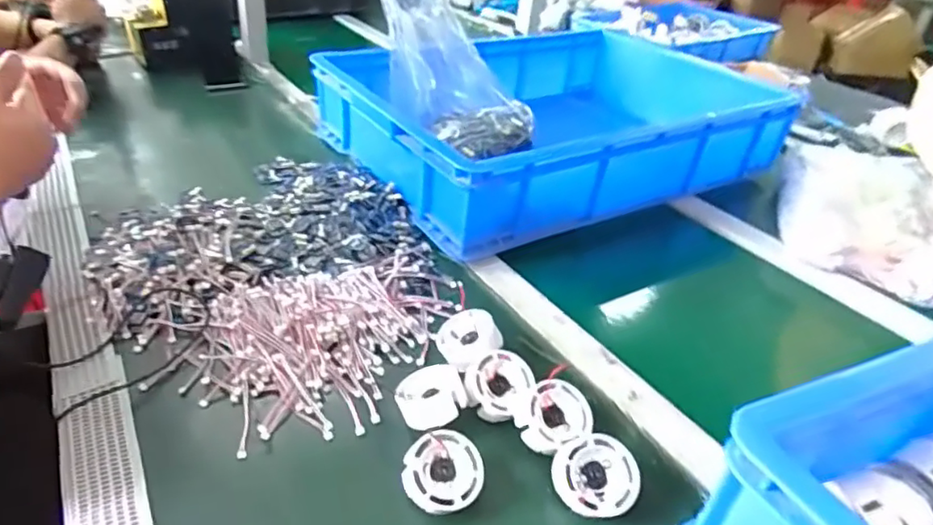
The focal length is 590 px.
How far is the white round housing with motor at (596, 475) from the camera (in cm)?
42.2
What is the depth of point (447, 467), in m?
0.413
